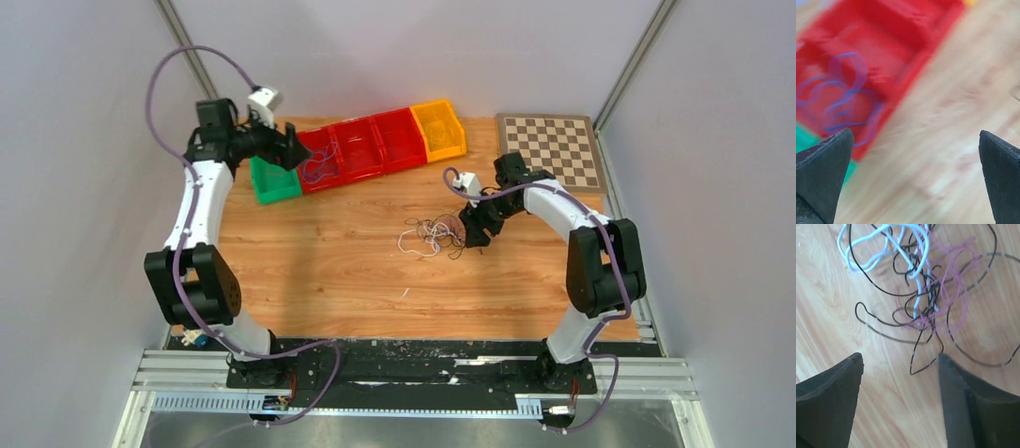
**Question:** Please report the distance between the fingertips and the red bin seen at <805, 60>. Answer in a sentence.
**Answer:** That's about 11 inches.

